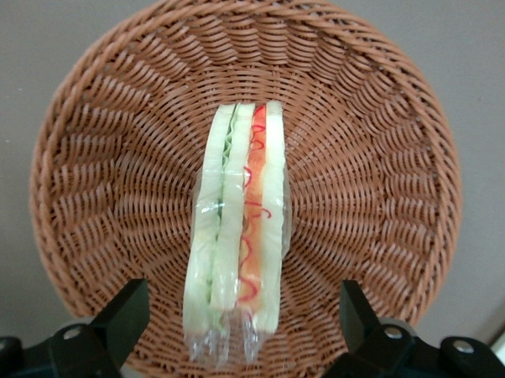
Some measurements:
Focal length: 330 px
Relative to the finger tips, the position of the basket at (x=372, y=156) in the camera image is higher.
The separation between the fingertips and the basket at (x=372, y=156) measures 0.150 m.
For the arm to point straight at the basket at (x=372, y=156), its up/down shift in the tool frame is 0.056 m up.
